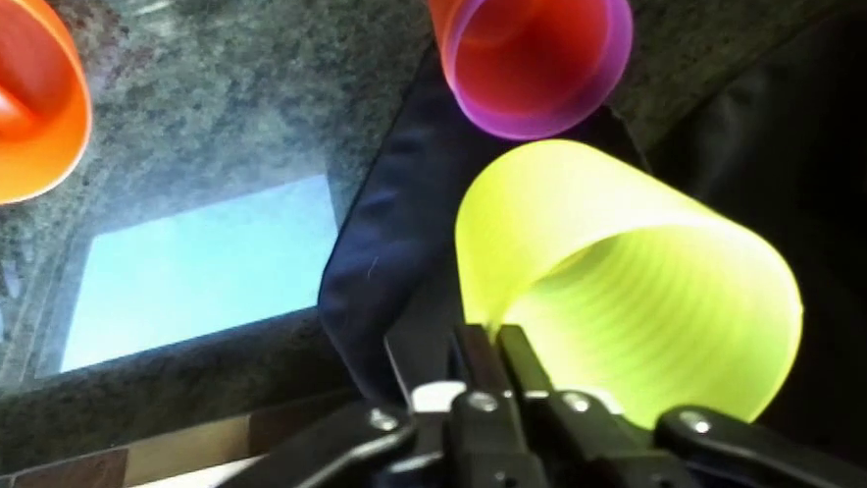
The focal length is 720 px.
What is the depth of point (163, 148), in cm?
41.8
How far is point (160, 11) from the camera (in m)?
0.367
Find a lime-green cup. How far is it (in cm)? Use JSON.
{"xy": [646, 292], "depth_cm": 21.9}
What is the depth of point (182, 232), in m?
0.458
